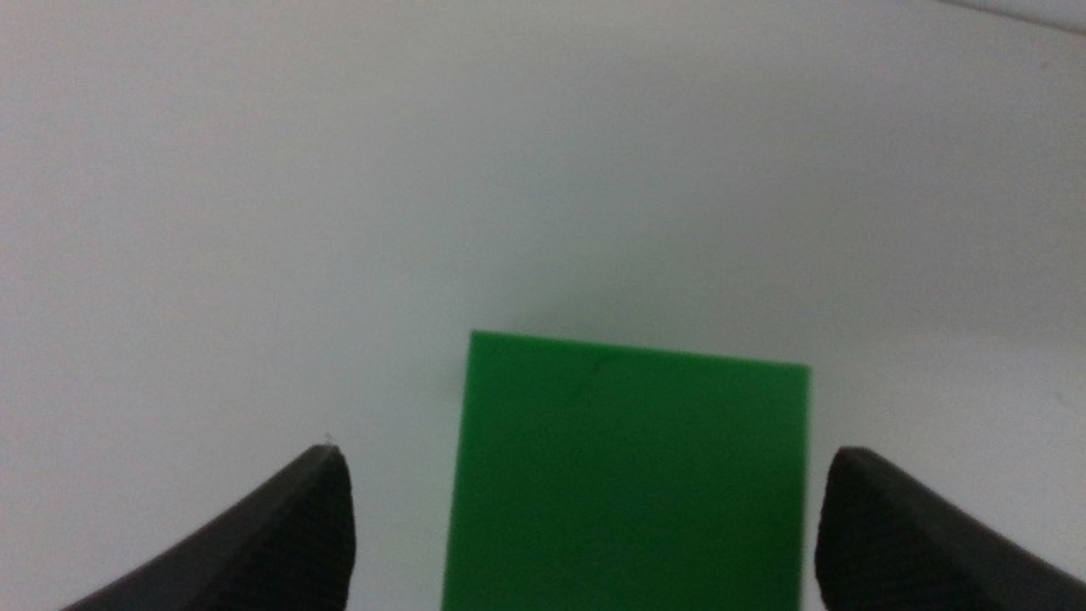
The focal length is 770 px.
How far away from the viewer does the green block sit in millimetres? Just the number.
117
